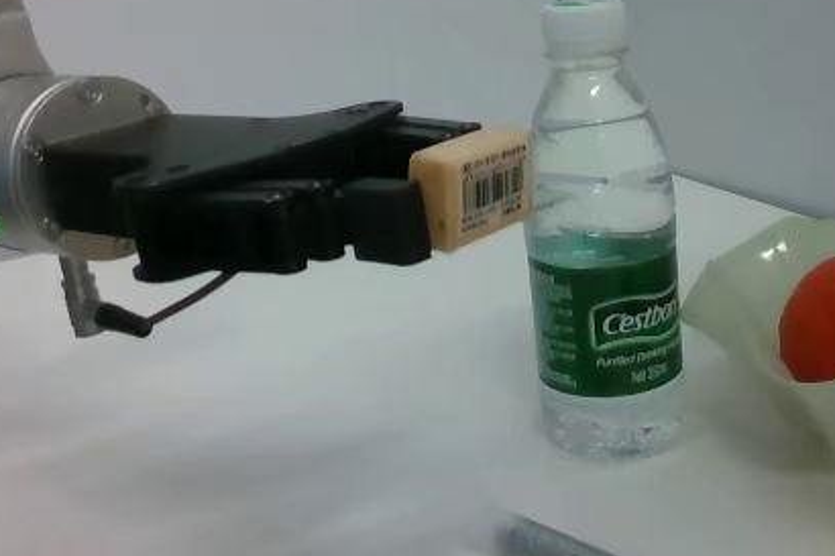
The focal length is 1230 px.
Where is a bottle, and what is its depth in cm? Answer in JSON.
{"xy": [601, 227], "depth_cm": 45.8}
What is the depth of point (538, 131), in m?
0.469
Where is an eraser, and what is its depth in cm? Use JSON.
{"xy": [473, 176], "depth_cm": 33.2}
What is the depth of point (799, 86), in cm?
76.7
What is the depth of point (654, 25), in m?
0.888
